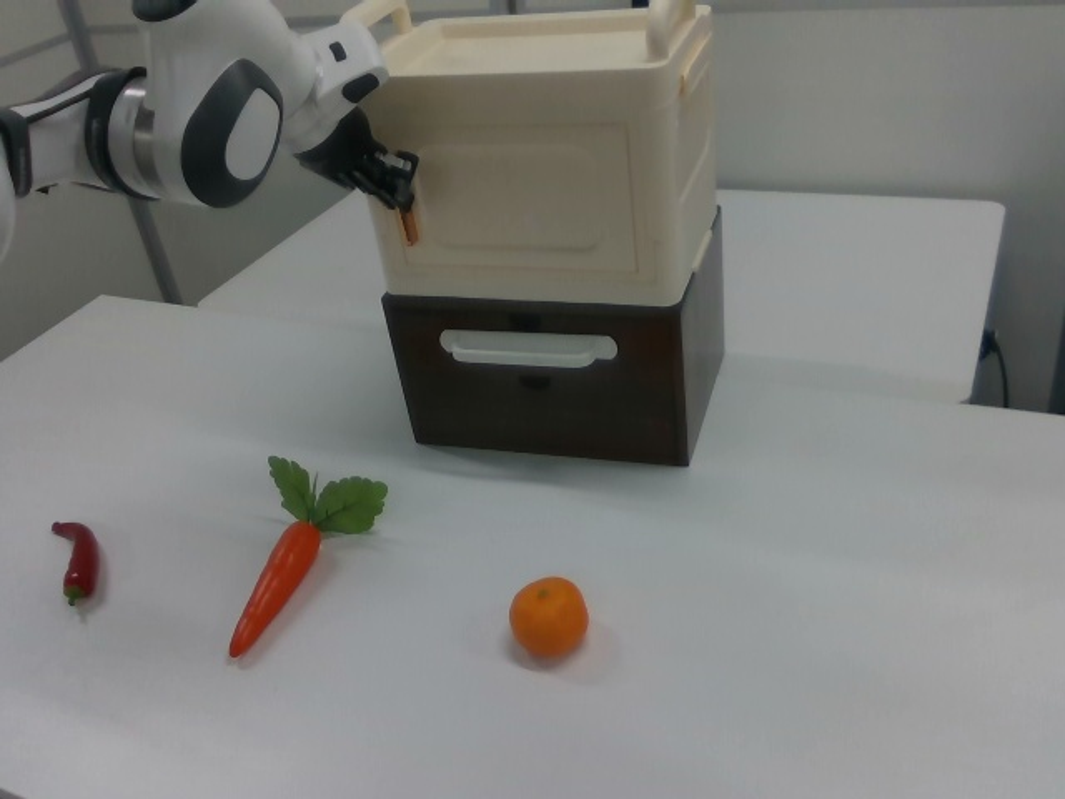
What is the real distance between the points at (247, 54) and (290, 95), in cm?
6.2
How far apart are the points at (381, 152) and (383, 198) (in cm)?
9.9
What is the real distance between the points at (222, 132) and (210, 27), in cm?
7.5
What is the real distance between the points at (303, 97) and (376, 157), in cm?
12.4
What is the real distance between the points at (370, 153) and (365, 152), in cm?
0.7
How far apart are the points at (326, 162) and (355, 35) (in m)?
0.12
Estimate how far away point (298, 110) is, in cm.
84.7
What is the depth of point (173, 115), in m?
0.75
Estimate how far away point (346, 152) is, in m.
0.92
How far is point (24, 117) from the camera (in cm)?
74.6
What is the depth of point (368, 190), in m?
1.03
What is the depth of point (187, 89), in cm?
75.0
